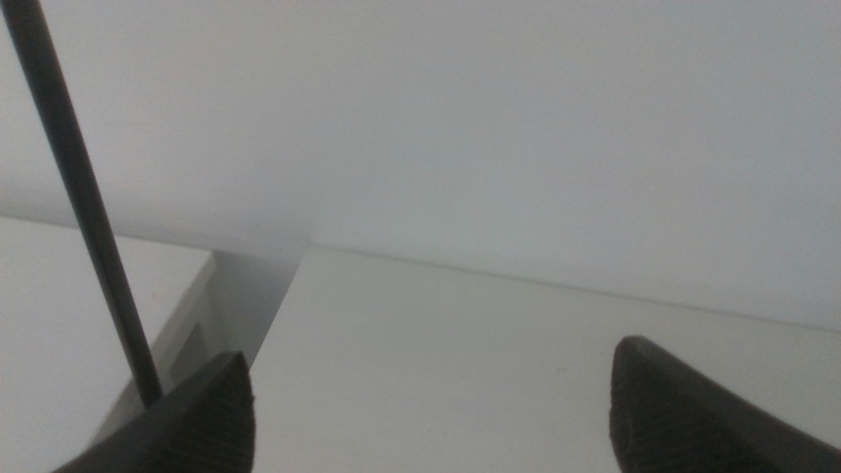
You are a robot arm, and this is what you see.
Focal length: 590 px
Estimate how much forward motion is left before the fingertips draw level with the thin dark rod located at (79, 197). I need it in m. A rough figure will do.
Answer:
0.26 m
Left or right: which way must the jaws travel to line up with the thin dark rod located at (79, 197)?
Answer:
left
